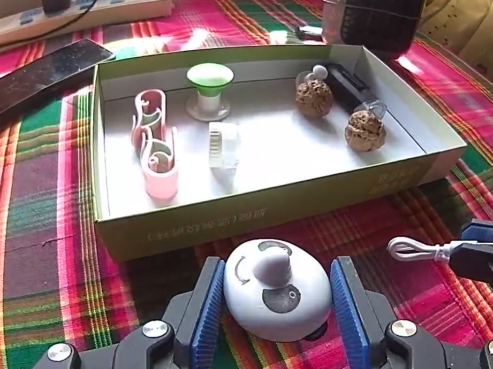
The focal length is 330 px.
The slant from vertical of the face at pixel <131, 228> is 2°.
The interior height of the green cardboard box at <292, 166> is 4 centimeters.
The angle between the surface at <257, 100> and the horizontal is 2°.
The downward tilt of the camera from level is 48°.
